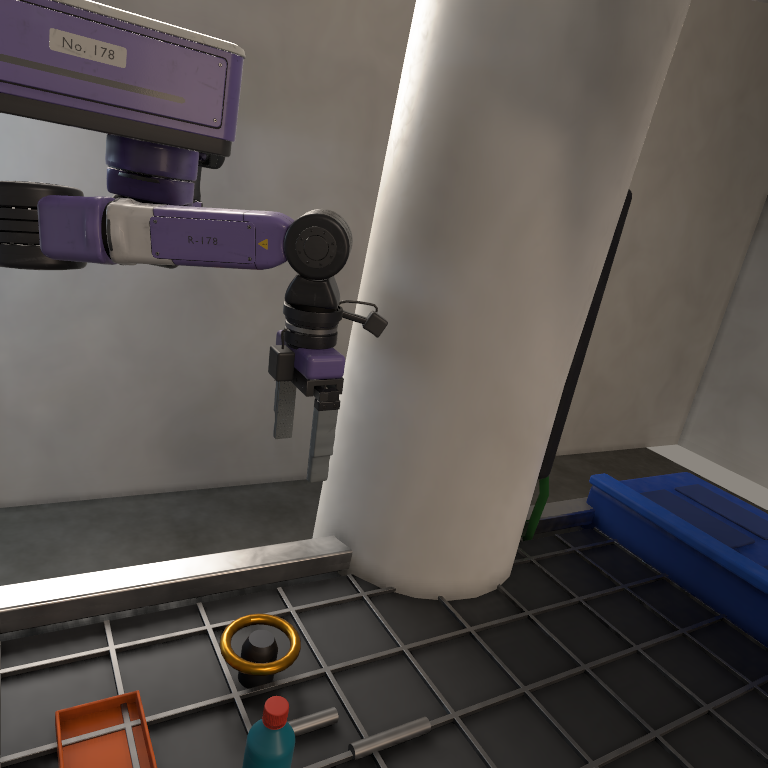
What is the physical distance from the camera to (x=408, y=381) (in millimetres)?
1056

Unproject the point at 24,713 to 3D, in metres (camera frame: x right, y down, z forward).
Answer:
(-0.453, 0.415, 0.769)

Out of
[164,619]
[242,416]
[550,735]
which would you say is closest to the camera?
[550,735]

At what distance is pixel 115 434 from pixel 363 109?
173.8cm

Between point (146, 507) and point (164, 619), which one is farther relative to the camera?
point (146, 507)

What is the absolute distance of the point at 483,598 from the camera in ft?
3.849

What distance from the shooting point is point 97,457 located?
8.439 ft

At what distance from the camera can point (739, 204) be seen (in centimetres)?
416.8

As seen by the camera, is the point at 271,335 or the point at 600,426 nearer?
the point at 271,335

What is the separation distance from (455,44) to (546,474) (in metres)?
0.846

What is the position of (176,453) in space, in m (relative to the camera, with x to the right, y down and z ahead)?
(-0.933, 0.313, 2.745)

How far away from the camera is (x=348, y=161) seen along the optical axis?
2.663m

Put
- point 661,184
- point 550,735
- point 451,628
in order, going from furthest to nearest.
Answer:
point 661,184 → point 451,628 → point 550,735

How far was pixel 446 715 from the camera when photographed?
2.882 feet

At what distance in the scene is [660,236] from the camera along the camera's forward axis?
3.875 meters

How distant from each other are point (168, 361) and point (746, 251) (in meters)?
4.064

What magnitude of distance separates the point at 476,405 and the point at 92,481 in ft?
6.977

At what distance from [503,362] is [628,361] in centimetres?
347.6

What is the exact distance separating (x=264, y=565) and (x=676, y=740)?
27.79 inches

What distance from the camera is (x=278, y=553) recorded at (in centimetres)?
111.1

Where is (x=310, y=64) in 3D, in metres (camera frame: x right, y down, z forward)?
(-0.294, -1.277, 2.440)

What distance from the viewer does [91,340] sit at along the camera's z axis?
2396mm

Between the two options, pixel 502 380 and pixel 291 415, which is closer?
pixel 291 415
